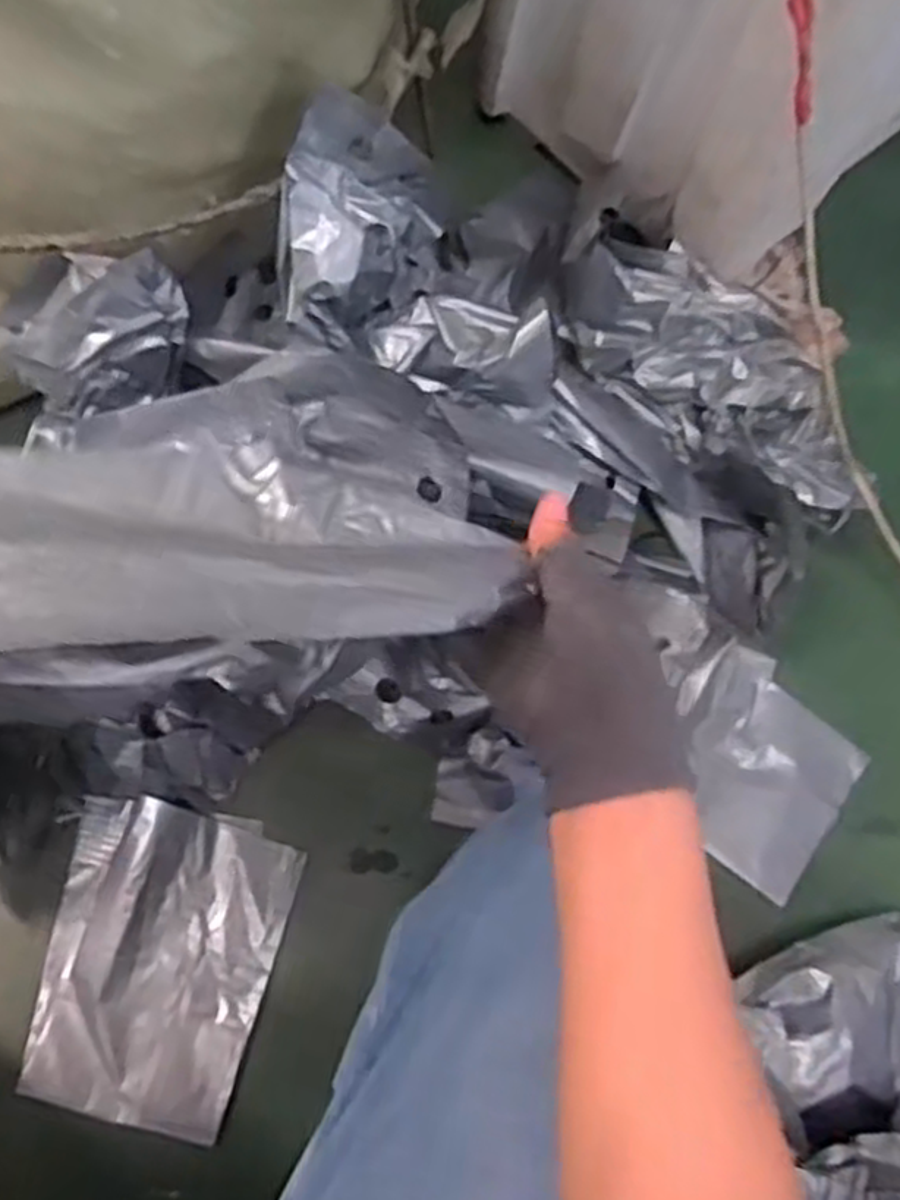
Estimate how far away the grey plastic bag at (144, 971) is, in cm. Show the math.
Edges: (195, 811), (115, 1124)
Actual size ≈ 23.8 cm
Size in pixels = sqrt((195 - 115)^2 + (1124 - 811)^2) = 323 px
Focal length ≈ 1030 px
Distance = focal length * actual size / size in pixels = 1030 * 23.8 / 323 = 75.9 cm
